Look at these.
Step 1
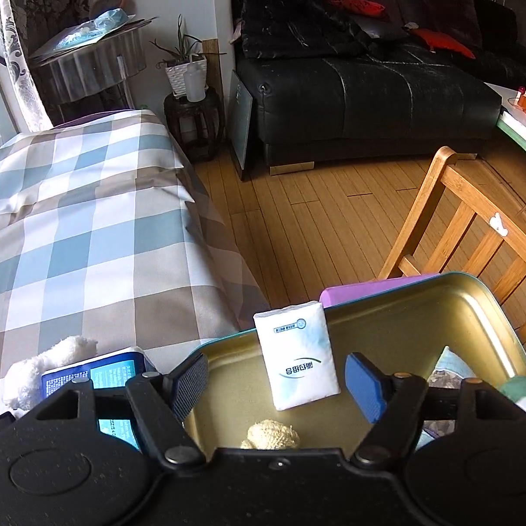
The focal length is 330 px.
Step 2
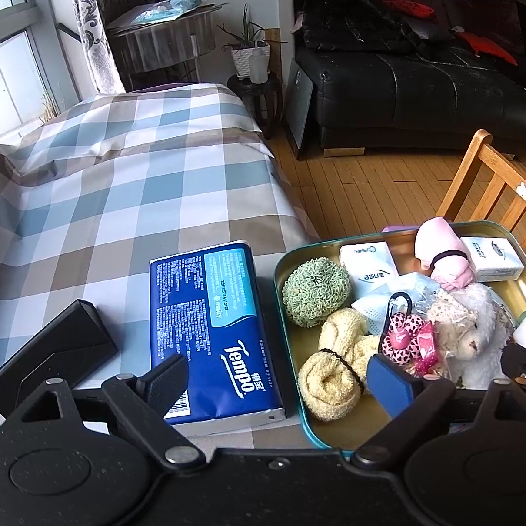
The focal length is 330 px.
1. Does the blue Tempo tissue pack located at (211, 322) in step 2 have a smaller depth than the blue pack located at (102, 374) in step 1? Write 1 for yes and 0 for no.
0
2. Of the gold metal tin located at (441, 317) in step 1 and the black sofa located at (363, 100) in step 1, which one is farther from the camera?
The black sofa
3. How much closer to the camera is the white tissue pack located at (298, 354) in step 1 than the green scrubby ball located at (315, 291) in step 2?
3.6 centimeters
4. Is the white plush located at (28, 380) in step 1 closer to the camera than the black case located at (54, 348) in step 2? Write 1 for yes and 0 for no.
1
